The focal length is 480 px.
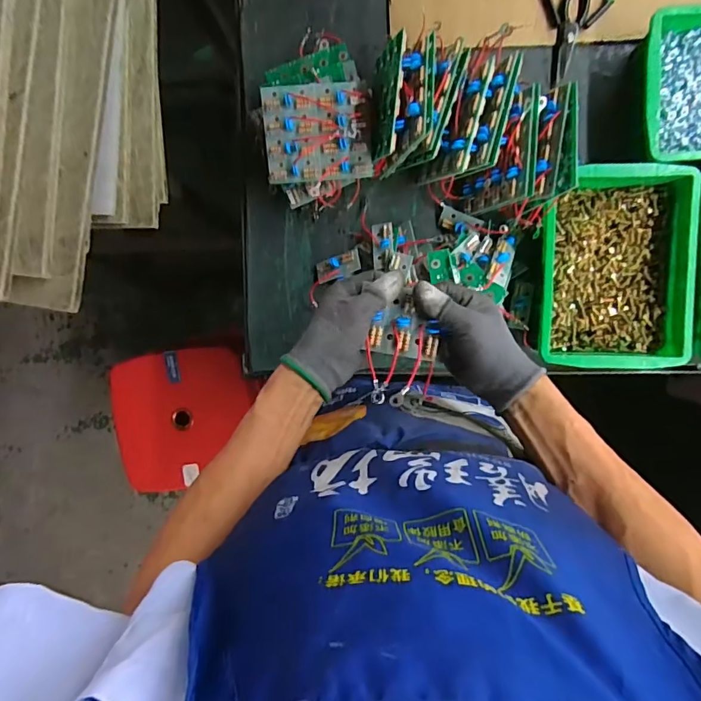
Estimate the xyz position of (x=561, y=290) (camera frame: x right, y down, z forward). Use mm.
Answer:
(279, -79, 631)

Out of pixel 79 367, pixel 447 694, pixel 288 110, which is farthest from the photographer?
pixel 79 367

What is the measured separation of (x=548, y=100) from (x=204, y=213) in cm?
127.0

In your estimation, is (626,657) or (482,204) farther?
(482,204)

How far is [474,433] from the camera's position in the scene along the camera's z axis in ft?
1.432

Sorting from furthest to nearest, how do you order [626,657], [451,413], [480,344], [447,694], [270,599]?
[451,413] > [480,344] > [270,599] > [626,657] > [447,694]

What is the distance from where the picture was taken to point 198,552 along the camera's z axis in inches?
14.62

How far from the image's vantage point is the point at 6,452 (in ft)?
5.177

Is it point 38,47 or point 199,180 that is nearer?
point 38,47

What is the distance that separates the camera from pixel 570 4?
63.0 centimetres

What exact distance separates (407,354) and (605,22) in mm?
539

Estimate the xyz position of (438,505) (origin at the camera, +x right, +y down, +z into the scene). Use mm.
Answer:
(54, 96, 295)

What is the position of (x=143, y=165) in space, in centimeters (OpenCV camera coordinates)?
(-27.6, -24.8, 63.7)

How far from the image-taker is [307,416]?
0.446 metres

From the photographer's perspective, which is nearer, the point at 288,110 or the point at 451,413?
the point at 451,413

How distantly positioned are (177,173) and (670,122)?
138.6 centimetres

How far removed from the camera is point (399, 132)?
1.883 ft

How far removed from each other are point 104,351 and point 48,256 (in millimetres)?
1214

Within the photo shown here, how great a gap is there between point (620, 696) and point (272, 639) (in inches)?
5.47

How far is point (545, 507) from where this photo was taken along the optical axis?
328 mm

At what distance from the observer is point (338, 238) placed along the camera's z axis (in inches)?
27.36

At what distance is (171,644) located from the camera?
223 mm

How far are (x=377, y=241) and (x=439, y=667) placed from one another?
542mm
